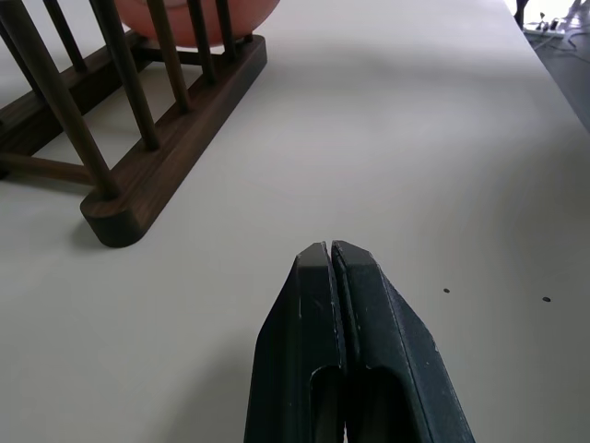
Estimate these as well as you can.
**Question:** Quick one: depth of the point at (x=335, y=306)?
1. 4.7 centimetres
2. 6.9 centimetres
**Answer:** 2

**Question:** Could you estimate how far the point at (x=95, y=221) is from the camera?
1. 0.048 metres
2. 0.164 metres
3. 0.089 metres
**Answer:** 2

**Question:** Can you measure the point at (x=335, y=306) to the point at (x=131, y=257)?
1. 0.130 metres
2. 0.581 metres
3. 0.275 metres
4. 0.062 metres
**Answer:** 1

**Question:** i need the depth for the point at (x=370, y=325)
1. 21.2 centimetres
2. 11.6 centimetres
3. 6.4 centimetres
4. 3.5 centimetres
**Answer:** 3

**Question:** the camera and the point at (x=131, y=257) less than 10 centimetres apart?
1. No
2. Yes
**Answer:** 1

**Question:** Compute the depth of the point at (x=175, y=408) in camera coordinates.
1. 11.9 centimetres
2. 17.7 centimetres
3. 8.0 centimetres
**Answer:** 1

